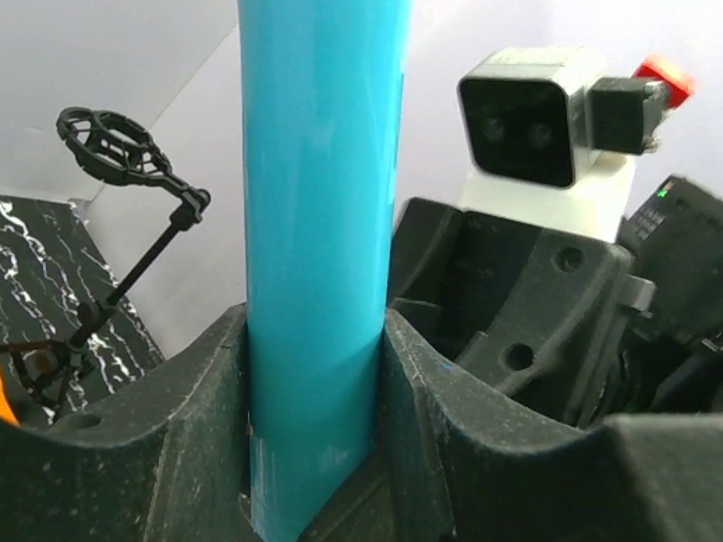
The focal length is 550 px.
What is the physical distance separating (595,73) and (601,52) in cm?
48.4

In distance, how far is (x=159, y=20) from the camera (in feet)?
2.259

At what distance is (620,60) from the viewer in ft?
1.897

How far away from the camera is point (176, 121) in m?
0.808

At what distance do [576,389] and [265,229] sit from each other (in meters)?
0.102

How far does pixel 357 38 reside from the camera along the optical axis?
9.7cm

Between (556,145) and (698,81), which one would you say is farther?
(698,81)

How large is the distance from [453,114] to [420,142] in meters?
0.050

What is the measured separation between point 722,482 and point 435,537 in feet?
0.163

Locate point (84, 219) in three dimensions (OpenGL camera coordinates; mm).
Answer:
(-464, 86, -877)

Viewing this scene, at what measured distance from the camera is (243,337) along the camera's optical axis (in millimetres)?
122

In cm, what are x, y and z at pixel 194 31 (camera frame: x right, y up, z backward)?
(-23.5, 33.8, -74.1)

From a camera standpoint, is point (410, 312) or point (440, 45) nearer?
point (410, 312)

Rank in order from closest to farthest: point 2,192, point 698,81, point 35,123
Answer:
point 698,81
point 35,123
point 2,192

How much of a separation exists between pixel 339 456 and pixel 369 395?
1.6 cm

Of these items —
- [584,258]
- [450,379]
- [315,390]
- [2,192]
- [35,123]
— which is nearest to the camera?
[450,379]

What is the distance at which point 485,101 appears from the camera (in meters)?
0.183

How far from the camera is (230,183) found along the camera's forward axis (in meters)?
0.769

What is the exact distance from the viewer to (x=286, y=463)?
0.126 meters

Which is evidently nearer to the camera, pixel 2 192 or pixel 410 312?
pixel 410 312

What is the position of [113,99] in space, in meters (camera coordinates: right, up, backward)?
(-0.352, 0.244, -0.742)

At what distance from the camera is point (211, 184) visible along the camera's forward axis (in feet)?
2.563

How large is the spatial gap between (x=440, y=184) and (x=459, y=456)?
1.988 feet
